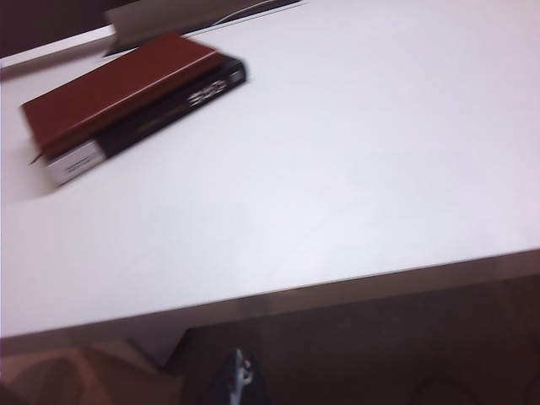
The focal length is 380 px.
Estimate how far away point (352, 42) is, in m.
0.474
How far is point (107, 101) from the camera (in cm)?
41.7
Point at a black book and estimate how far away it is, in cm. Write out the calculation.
Pixel: (130, 130)
Edge pixels: (51, 175), (243, 63)
Span in the image = sqrt((243 - 51)^2 + (175 - 63)^2) = 222 px
Actual span: about 24.4 cm
Depth = focal length * actual span / span in the image = 380 * 24.4 / 222 = 41.8 cm
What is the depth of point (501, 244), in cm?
22.2
